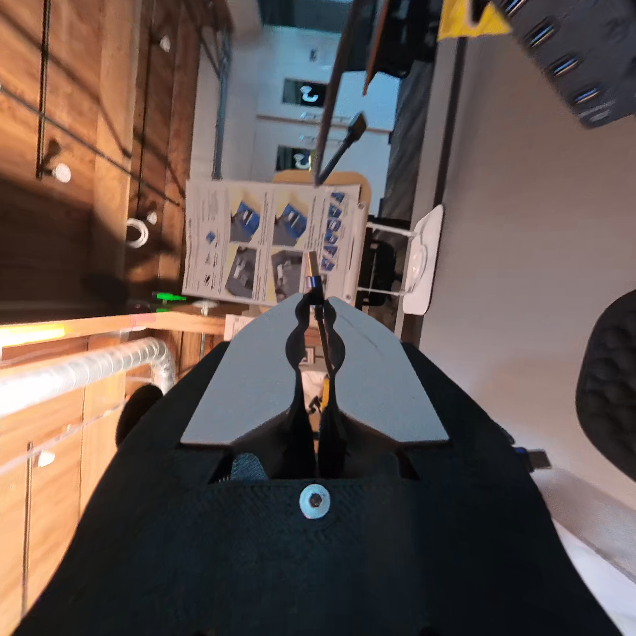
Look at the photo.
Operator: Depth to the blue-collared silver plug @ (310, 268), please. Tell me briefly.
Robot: 0.14 meters.
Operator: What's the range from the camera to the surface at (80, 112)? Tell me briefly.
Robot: It's roughly 2.60 meters from the lens.
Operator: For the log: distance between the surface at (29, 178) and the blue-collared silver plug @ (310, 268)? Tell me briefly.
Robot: ~3.40 meters
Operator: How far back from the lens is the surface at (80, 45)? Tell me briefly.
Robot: 2.52 meters from the camera.
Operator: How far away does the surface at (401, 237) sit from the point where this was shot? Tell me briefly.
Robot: 3.32 meters or so.
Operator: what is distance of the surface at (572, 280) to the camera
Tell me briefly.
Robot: The surface at (572, 280) sits about 0.24 meters away.
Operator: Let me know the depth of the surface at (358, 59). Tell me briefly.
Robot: Looks like 2.46 meters.
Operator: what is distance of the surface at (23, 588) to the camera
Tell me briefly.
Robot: Depth: 2.54 meters.
